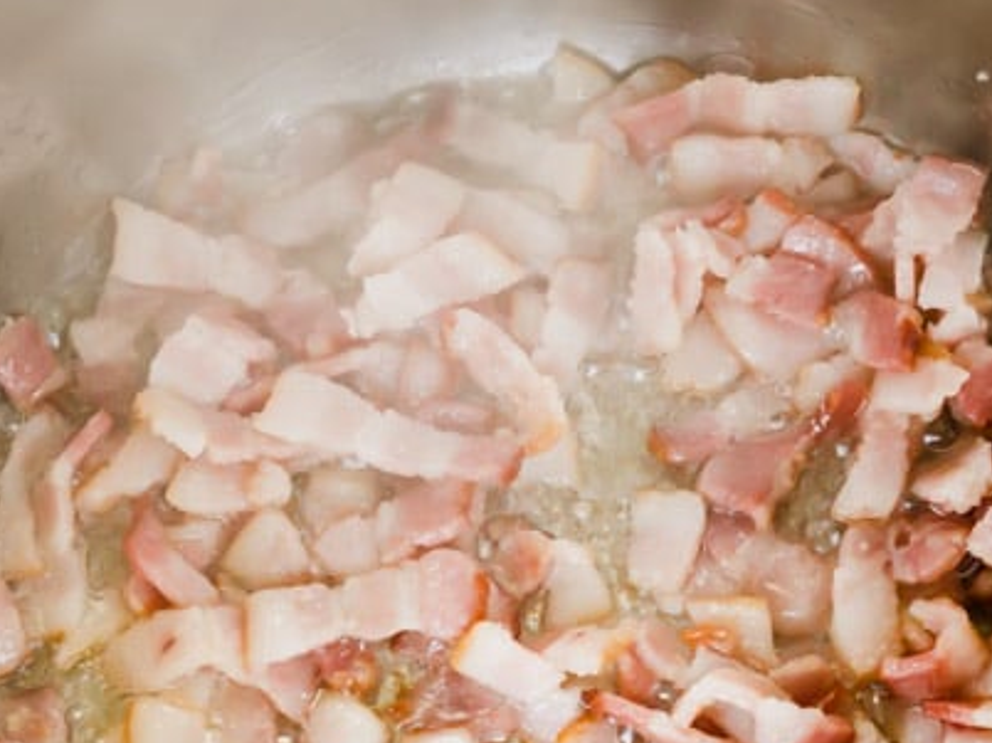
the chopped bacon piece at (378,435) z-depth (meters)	0.494
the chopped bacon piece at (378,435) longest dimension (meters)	0.044
